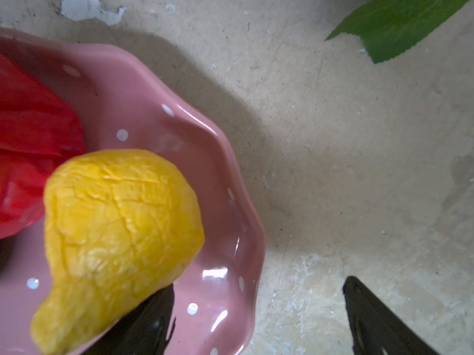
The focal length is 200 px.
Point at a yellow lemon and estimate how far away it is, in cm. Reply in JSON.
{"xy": [124, 237], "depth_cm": 6.2}
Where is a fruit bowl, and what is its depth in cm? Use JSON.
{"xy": [132, 114], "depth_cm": 10.1}
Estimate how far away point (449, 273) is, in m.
0.138
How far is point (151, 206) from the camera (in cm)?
6.6
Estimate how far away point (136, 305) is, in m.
0.067
